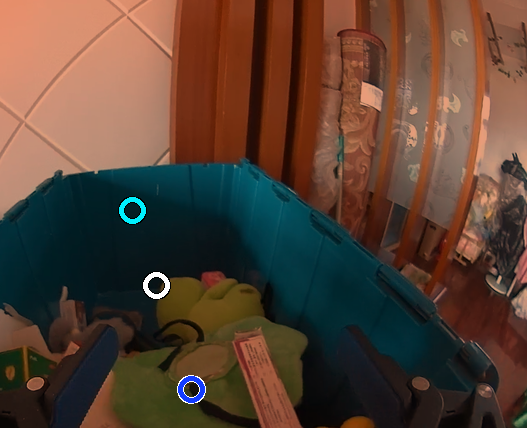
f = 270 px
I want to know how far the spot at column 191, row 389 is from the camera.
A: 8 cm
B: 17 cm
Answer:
B
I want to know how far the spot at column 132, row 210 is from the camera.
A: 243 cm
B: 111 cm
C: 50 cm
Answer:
C
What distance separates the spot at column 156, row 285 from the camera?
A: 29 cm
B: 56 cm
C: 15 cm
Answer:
B
